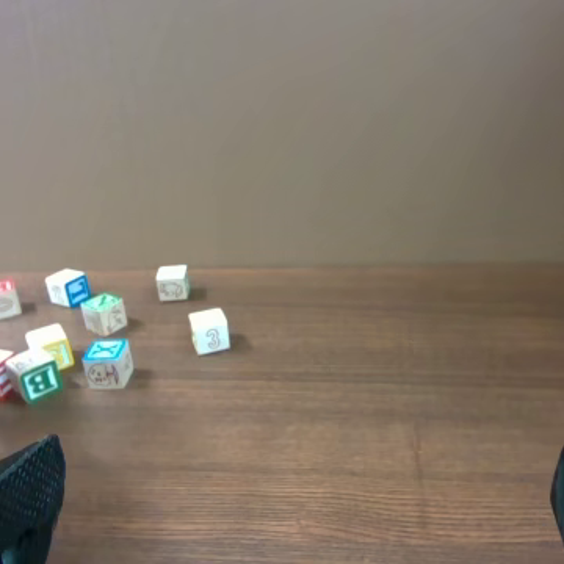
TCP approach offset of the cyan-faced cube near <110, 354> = 27.7 cm
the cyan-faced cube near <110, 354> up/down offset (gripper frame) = down 15.5 cm
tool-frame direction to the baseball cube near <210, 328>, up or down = down
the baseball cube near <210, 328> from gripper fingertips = 37.1 cm
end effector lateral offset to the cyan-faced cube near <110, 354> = left 16.3 cm
